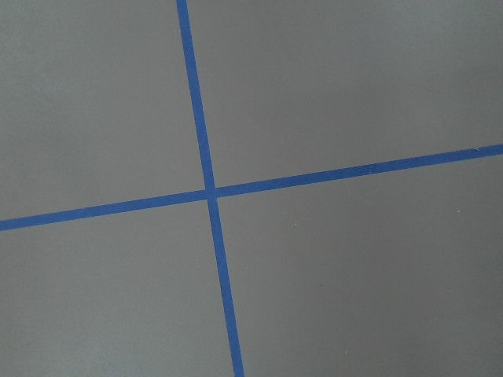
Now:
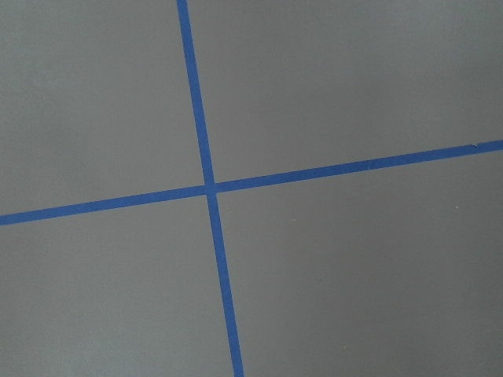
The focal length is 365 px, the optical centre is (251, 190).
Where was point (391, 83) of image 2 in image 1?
[392, 87]
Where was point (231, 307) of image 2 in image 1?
[232, 312]
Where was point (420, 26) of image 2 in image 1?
[421, 29]
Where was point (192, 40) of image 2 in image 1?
[192, 44]
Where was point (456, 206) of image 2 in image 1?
[457, 211]
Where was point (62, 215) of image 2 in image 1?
[62, 220]
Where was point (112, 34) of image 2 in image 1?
[112, 38]
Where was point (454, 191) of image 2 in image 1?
[456, 195]
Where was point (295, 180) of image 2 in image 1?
[296, 184]
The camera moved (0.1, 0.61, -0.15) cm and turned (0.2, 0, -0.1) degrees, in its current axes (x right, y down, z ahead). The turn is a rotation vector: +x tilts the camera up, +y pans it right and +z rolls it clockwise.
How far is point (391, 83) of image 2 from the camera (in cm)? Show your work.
In image 1: (392, 87)
Lens distortion: small
Corrected for the turn = (392, 87) rotated by (-0.2, 0, 0.1) degrees = (392, 89)
Parallax in y = 89 − 83 = 6 px, too small to triangulate
Depth ≈ 36.1 cm
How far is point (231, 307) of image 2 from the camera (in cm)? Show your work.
In image 1: (232, 312)
Lens distortion: small
Corrected for the turn = (232, 312) rotated by (-0.2, 0, 0.1) degrees = (232, 313)
Parallax in y = 313 − 307 = 6 px, too small to triangulate
Depth ≈ 36.8 cm
